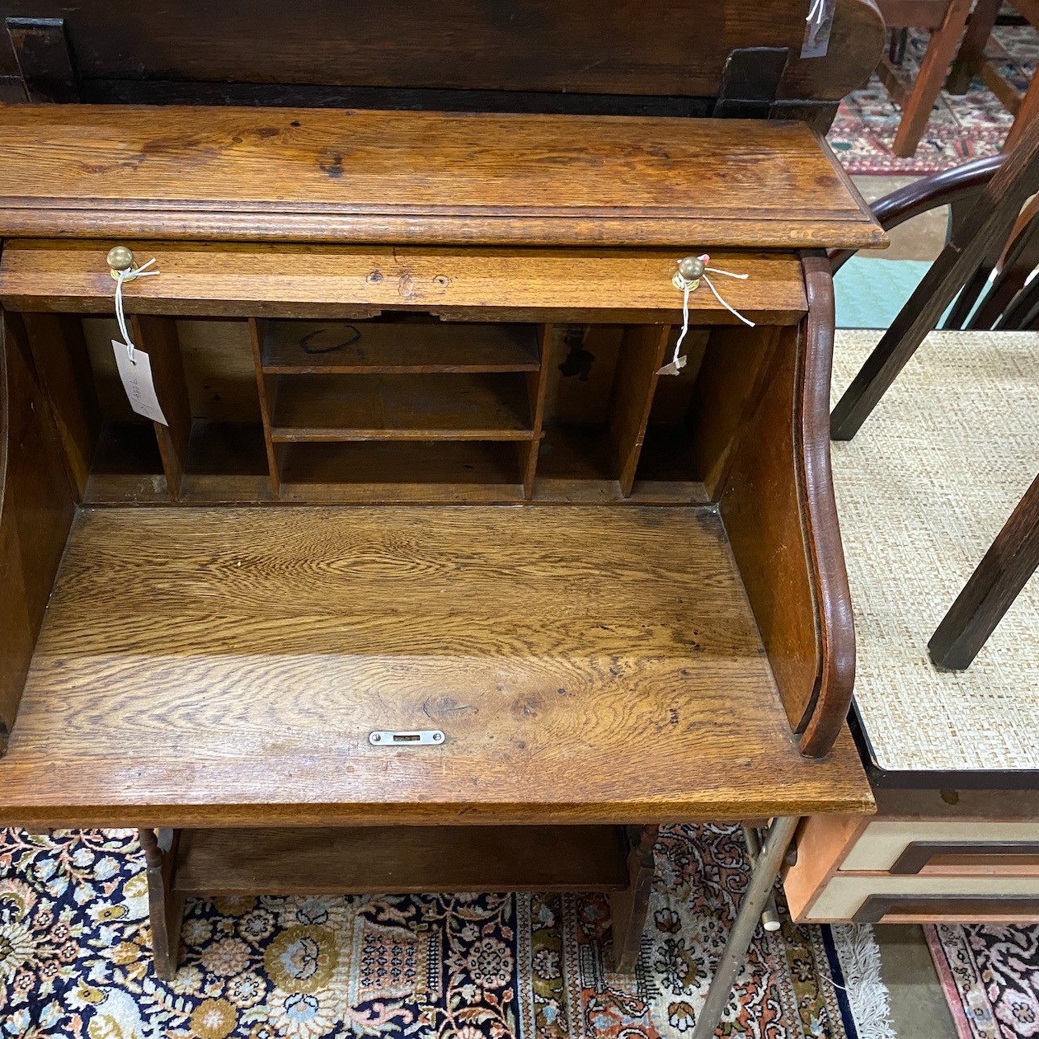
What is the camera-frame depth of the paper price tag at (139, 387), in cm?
110.1
